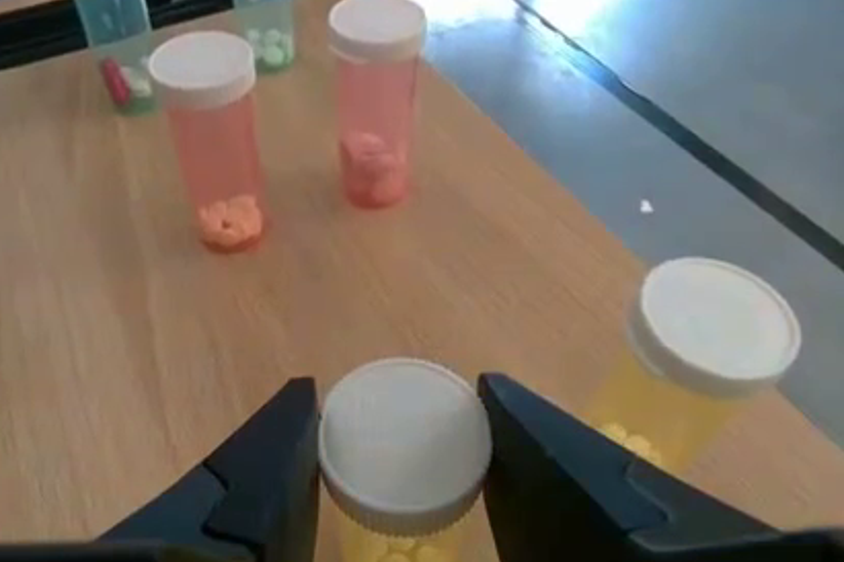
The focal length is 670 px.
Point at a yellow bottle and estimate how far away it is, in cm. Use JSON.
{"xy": [711, 320], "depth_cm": 11.1}
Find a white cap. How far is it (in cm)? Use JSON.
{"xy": [405, 429], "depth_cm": 9.2}
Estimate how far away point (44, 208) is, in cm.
22.1
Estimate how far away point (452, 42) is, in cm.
218.0
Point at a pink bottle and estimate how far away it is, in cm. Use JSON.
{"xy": [378, 21], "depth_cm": 17.5}
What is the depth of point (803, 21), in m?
2.209
